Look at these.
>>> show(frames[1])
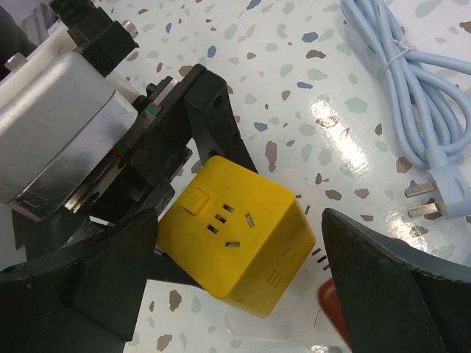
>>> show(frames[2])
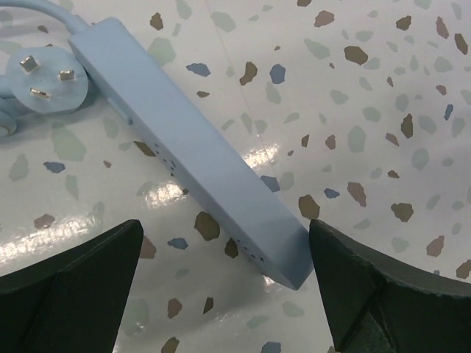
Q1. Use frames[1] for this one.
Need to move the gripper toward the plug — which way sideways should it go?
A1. right

